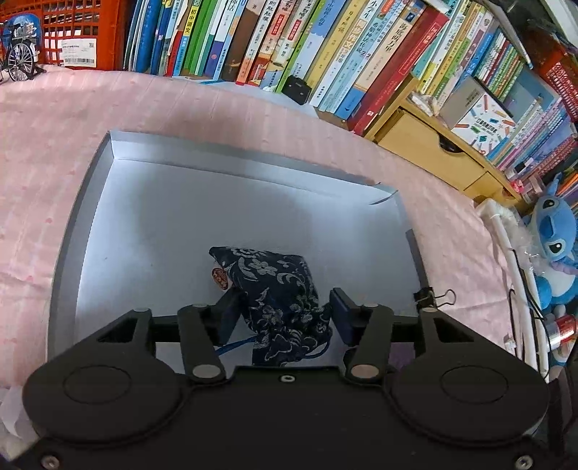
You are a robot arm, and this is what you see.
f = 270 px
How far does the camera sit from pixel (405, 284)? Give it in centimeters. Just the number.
25.2
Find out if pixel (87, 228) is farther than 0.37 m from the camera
No
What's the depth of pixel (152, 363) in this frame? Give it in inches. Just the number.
2.2
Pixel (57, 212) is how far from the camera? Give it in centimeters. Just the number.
15.4
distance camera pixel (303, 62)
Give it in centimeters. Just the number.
32.8
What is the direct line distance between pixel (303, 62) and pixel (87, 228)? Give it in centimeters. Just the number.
33.3
